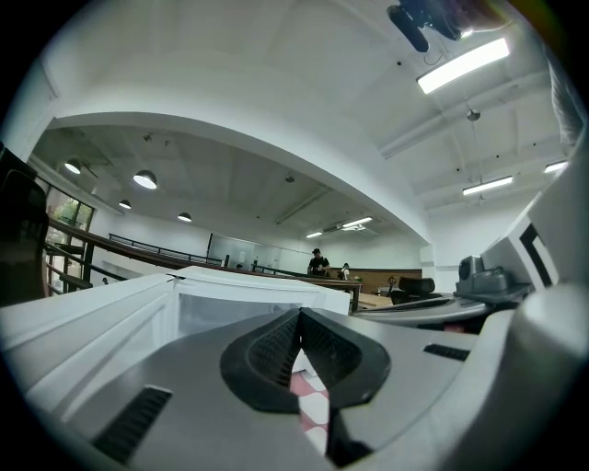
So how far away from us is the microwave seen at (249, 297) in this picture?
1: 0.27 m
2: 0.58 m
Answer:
1
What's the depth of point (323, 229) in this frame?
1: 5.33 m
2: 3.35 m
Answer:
1
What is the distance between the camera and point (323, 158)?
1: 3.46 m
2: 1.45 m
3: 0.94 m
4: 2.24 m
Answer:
2
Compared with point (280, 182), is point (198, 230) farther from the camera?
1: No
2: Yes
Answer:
2
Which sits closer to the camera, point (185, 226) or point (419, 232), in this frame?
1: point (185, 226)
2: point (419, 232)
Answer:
2
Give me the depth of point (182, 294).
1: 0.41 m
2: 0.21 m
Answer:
2
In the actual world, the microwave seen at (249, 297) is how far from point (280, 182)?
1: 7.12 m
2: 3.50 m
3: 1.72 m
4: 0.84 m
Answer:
2
